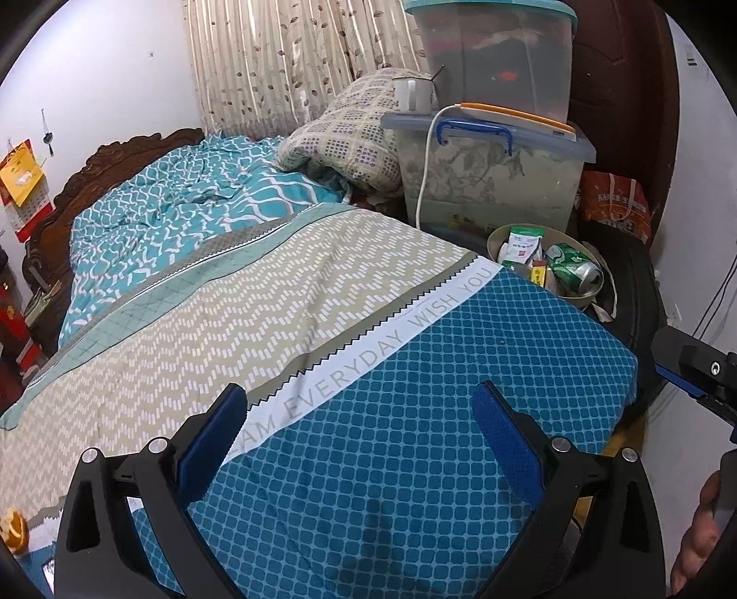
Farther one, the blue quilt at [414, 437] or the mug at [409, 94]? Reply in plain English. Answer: Between the blue quilt at [414, 437] and the mug at [409, 94], the one lying at greater depth is the mug.
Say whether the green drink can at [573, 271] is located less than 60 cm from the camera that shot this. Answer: yes
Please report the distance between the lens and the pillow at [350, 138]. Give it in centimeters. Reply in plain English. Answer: From the lens, the pillow at [350, 138] is about 61.5 cm away.
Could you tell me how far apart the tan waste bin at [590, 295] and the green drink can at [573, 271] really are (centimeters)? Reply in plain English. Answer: Measured in 3D, the distance from the tan waste bin at [590, 295] to the green drink can at [573, 271] is 4.5 cm.
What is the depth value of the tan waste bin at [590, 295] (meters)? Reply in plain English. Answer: Relative to the camera, the tan waste bin at [590, 295] sits at a depth of 0.313 m.
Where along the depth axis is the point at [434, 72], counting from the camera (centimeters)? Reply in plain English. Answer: Seen from the camera, the point at [434, 72] lies at a depth of 43.7 cm.
